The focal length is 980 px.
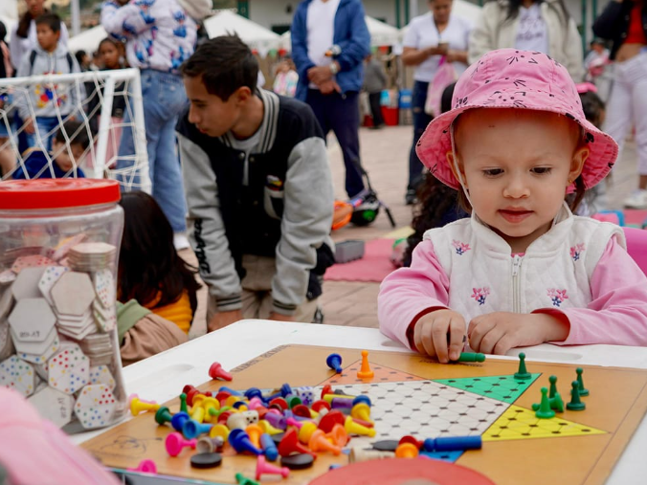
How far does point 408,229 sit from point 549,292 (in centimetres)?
530

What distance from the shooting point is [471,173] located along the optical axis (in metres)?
2.30

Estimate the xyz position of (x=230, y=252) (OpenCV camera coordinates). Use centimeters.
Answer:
(-41, 4, 431)

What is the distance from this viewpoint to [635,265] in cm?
221

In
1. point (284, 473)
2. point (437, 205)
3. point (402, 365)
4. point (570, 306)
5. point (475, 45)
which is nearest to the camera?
point (284, 473)

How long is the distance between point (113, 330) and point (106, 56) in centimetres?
804

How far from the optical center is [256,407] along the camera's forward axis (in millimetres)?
1394

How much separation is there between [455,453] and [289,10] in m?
34.4

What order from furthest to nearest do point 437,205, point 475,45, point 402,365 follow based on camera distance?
point 475,45 → point 437,205 → point 402,365

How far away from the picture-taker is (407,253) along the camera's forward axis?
4.19 m

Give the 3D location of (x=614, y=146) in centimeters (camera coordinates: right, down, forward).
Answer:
(68, -23, 237)

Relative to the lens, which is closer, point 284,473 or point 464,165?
point 284,473

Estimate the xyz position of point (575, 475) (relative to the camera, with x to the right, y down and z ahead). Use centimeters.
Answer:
(29, 27, 115)

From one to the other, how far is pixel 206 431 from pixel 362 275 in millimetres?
4698

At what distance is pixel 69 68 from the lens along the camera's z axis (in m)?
8.75

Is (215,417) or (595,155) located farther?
(595,155)

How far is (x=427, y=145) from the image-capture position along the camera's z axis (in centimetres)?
250

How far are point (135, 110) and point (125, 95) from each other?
0.12m

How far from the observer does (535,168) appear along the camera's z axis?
2236mm

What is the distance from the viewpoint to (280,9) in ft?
114

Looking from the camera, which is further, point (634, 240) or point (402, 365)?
point (634, 240)

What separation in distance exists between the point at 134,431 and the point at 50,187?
1.18 feet

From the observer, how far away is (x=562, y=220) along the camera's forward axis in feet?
7.63
